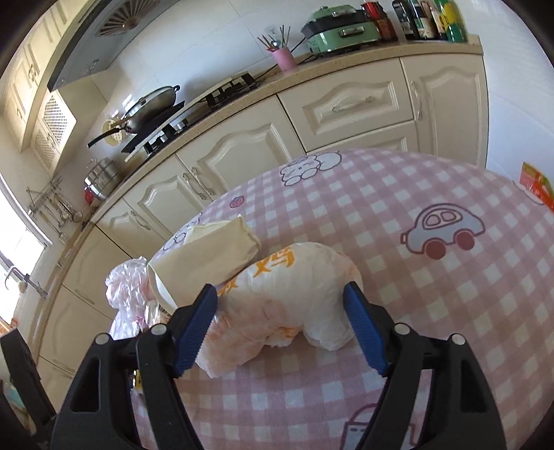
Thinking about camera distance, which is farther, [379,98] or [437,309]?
[379,98]

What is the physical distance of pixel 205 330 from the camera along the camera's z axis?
9.2 centimetres

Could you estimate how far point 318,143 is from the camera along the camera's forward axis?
2.110ft

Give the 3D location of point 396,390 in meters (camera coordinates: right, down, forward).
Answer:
(0.035, 0.047, 0.043)

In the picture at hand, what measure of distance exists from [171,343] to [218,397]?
9.3 cm

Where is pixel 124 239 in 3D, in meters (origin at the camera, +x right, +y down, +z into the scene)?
(-0.917, 0.046, 1.022)

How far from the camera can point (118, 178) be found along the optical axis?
1.189m

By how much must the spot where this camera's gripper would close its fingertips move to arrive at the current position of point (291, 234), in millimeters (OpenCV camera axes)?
(10, -33, 64)

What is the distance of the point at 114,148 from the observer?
3.746ft

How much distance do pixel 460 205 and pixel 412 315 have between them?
99mm

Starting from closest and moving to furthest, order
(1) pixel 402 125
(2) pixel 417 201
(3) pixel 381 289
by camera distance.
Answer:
(3) pixel 381 289 < (2) pixel 417 201 < (1) pixel 402 125

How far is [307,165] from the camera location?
25.7 cm

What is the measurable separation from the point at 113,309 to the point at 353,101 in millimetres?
1503

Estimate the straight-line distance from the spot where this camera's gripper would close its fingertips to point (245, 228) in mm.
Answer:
68

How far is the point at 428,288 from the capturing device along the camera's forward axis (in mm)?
106

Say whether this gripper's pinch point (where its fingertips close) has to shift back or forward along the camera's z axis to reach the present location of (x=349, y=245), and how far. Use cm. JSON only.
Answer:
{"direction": "forward", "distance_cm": 2.7}

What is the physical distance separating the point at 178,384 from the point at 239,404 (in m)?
0.067

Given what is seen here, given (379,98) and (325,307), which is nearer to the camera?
(325,307)

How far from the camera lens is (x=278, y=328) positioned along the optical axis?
11.4cm

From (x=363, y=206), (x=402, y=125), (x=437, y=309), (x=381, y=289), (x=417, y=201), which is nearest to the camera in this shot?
(x=437, y=309)

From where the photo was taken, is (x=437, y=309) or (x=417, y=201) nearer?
(x=437, y=309)

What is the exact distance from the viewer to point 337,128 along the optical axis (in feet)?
1.974

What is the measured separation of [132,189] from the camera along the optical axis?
0.771 m

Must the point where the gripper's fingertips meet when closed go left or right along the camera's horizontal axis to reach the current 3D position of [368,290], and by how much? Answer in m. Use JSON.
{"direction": "right", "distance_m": 0.057}

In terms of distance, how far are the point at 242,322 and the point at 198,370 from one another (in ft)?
0.284

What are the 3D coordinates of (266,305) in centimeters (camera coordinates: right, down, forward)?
(-0.7, 3.8, 10.7)

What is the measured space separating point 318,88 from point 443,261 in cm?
59.1
